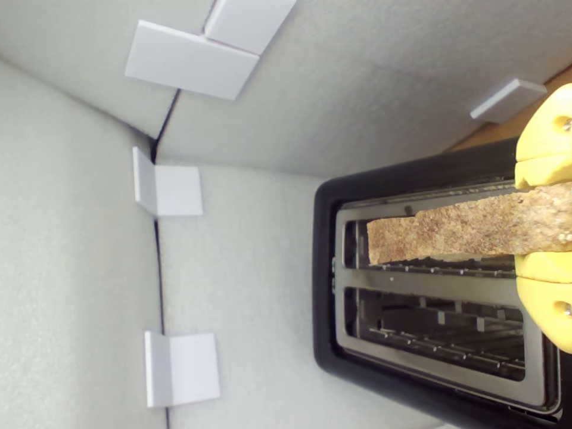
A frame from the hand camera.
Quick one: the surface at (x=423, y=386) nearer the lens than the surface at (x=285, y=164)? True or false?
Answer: true
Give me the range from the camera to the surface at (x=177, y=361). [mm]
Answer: roughly 492 mm
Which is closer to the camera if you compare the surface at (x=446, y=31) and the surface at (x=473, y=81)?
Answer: the surface at (x=446, y=31)
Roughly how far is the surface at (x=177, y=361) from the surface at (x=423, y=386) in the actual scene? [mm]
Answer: roughly 262 mm
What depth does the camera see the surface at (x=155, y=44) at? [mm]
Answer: roughly 436 mm
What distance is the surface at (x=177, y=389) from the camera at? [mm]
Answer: roughly 481 mm
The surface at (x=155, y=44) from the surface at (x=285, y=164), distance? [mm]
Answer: roughly 270 mm
